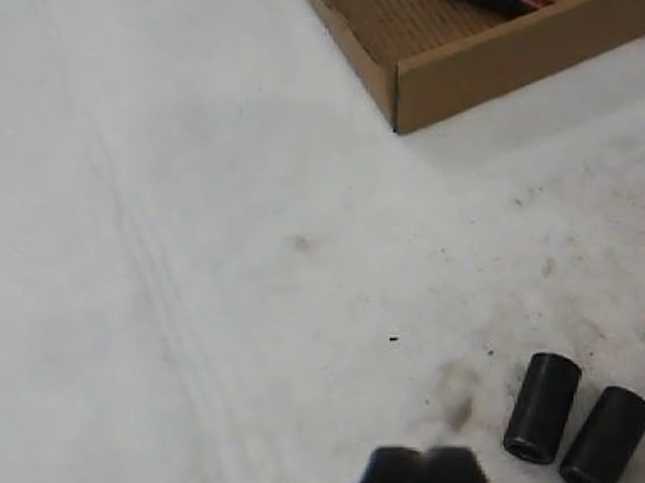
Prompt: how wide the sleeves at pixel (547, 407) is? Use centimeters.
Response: around 1.7 cm

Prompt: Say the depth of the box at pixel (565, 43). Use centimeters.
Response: around 34.9 cm

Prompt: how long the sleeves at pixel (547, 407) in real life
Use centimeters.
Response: around 3.6 cm

